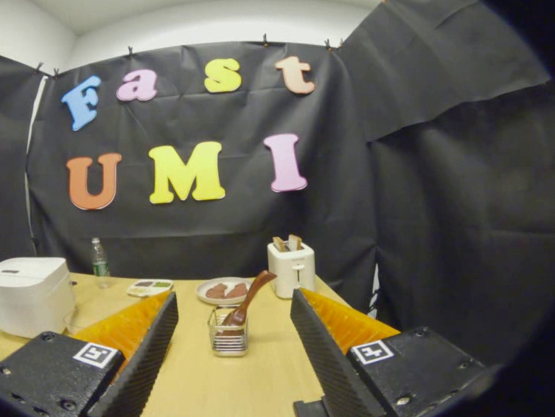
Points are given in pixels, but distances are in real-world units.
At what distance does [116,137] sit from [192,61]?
0.673 m

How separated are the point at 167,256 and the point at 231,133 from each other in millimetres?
758

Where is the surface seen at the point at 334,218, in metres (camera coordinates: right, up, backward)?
(0.294, -0.061, -1.192)

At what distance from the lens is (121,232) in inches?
38.13

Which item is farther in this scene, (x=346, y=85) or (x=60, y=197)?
(x=346, y=85)

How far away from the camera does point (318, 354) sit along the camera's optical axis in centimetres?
10.0

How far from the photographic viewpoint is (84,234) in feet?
3.008

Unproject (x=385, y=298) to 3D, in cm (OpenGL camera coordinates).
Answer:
(59.9, -53.0, -108.0)

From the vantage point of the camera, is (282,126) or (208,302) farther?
(282,126)

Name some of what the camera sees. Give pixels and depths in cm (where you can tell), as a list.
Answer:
- small wire chopstick holder (228, 338)
- brown wooden spoon (249, 296): 46.6 cm

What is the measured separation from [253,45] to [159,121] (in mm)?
817

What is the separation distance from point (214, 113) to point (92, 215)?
880 mm

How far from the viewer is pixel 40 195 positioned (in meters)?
0.823

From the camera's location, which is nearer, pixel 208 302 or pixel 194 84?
pixel 208 302

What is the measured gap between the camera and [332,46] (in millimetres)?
1268

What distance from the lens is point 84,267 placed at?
2.987 feet

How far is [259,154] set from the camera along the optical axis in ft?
3.675

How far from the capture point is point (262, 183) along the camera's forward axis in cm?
111.7
